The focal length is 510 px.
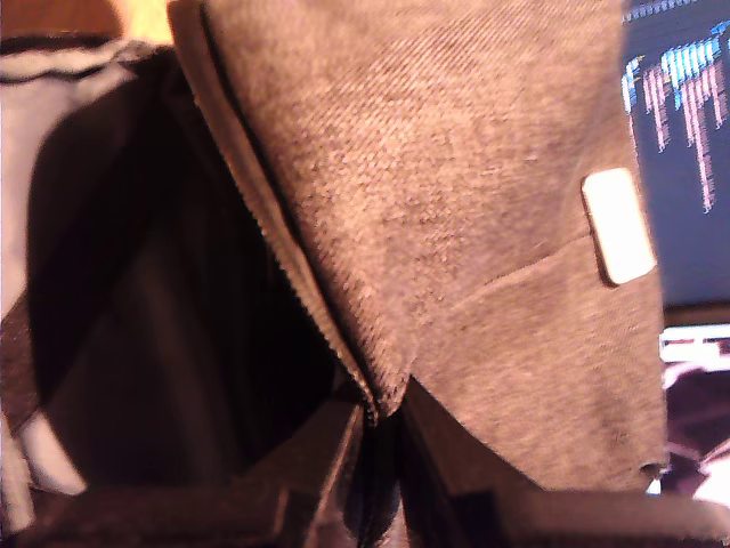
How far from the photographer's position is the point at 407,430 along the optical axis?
0.101m

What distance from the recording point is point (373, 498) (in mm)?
113

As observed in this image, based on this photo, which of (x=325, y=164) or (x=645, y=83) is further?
(x=645, y=83)

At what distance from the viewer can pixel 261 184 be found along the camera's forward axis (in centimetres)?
10.0

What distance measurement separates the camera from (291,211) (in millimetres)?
101

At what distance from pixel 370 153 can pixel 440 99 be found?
0.106 feet

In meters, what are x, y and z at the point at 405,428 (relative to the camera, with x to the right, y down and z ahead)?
(0.007, 0.030, 0.103)

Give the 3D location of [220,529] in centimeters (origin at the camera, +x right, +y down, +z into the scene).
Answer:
(-1.5, 2.5, 5.2)

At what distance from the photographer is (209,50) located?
0.096 meters

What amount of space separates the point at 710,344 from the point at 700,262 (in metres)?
0.078

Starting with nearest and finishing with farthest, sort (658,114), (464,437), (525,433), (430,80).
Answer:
(464,437) → (430,80) → (525,433) → (658,114)

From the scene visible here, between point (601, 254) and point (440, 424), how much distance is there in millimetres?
142

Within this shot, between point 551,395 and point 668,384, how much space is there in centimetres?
35.6

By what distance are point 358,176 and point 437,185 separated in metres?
0.030

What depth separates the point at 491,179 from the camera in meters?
0.153

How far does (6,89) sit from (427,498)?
0.159 meters

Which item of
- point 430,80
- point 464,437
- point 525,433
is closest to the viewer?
point 464,437

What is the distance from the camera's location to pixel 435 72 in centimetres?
13.4

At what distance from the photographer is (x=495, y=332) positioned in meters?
0.182

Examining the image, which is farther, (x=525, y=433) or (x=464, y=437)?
(x=525, y=433)

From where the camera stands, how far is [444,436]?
0.308 feet

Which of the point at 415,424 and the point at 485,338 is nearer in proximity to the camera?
the point at 415,424

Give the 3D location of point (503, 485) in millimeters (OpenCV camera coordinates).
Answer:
(20, 32, 78)
